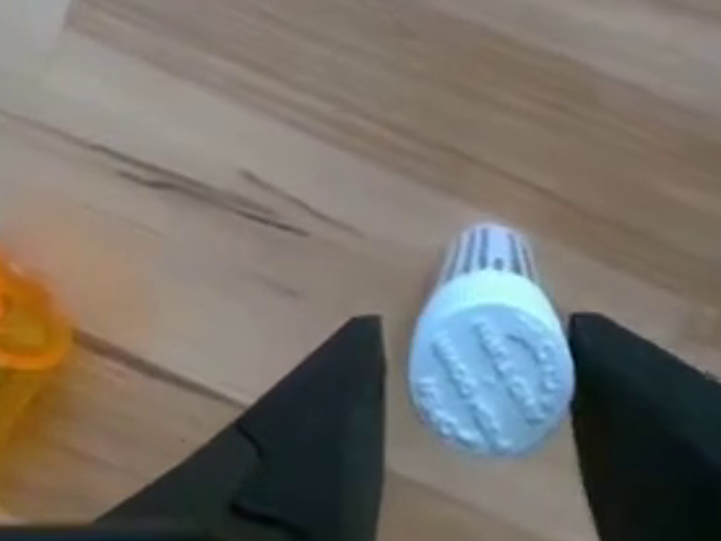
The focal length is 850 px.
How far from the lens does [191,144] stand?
169 millimetres

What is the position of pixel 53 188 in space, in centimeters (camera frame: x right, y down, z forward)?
(-6.2, -1.7, 17.4)

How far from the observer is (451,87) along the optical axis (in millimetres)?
160

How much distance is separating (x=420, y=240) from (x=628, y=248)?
0.040 meters

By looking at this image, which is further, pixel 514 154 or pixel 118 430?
pixel 118 430

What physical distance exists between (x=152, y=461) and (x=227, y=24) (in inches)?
3.58

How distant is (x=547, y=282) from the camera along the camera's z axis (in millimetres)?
164

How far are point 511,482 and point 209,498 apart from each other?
11.8 centimetres

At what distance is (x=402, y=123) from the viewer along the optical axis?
162 millimetres

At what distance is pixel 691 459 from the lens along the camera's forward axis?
70 mm

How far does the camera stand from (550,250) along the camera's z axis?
16.2 centimetres

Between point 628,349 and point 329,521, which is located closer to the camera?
point 329,521

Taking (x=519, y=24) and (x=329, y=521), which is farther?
(x=519, y=24)

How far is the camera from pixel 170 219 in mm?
172

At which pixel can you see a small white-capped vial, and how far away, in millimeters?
(490, 368), 97 millimeters

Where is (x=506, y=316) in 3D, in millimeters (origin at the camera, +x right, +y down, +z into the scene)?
(17, 5, 95)

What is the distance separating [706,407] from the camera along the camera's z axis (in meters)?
0.077

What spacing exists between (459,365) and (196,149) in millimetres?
90
